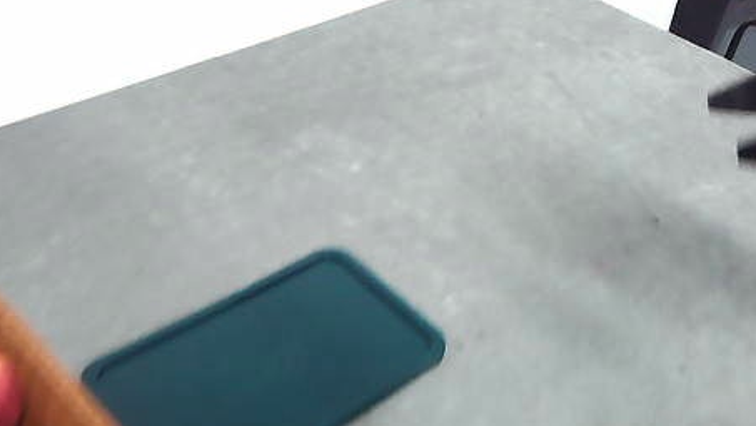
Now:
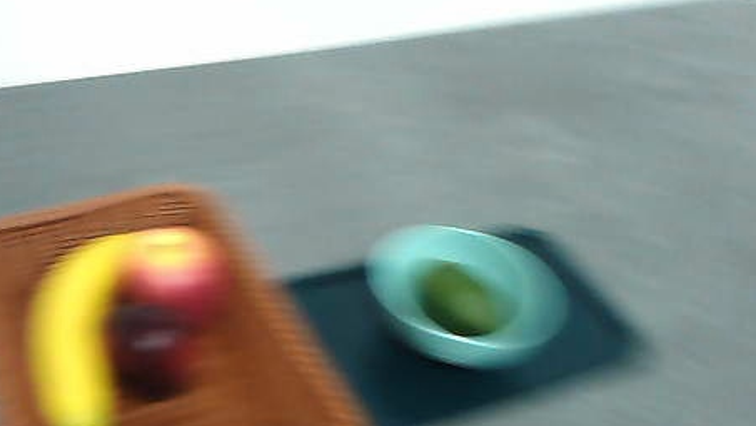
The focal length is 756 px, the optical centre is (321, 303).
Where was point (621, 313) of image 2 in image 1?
[429, 318]
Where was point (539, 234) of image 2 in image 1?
[346, 253]
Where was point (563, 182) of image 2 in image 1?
[363, 194]
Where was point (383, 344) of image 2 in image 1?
[208, 402]
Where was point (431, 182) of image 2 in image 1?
[237, 219]
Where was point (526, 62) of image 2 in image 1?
[316, 72]
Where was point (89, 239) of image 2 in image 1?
out of view
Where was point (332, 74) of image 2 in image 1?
[125, 118]
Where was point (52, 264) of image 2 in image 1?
out of view
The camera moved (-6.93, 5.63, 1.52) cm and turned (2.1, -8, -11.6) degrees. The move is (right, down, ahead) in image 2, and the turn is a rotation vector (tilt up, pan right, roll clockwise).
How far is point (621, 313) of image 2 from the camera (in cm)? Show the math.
Same point in image 1: (429, 318)
Lens distortion: small
Without the rotation = (429, 318) rotated by (-2.1, 8, 11.6) degrees = (531, 379)
Parallax in x = 531 - 621 = -90 px
Pixels from centre = 531 - 321 = 210 px
Depth = (focal length * move right - pixels from centre * move ahead) / parallax = (756 * (-6.93) - 210 * 1.52) / (-90) = (-5239.08 - 319.2) / (-90) = -5558.28 / (-90) = 61.8 cm
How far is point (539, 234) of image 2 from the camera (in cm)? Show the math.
Same point in image 1: (346, 253)
Lens distortion: small
Without the rotation = (346, 253) rotated by (-2.1, 8, 11.6) degrees = (459, 297)
Parallax in x = 459 - 539 = -80 px
Pixels from centre = 459 - 321 = 138 px
Depth = (focal length * move right - pixels from centre * move ahead) / parallax = (756 * (-6.93) - 138 * 1.52) / (-80) = (-5239.08 - 209.76) / (-80) = -5448.84 / (-80) = 68.1 cm
